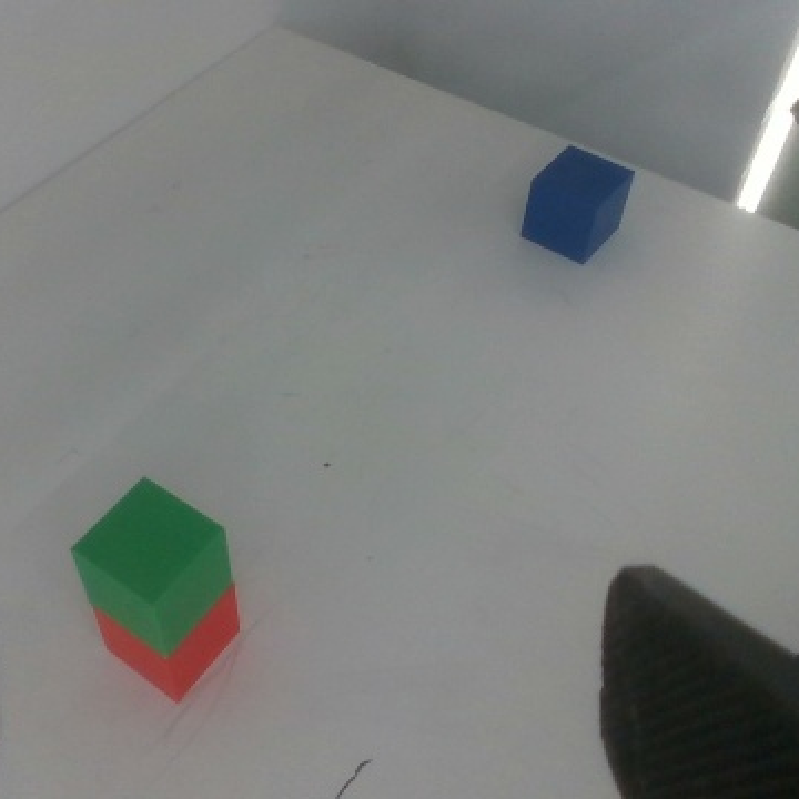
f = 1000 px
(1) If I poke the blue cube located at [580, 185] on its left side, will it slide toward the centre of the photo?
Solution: no
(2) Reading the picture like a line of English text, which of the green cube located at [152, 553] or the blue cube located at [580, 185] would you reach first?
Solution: the green cube
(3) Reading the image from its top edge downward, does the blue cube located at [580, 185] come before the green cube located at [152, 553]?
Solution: yes
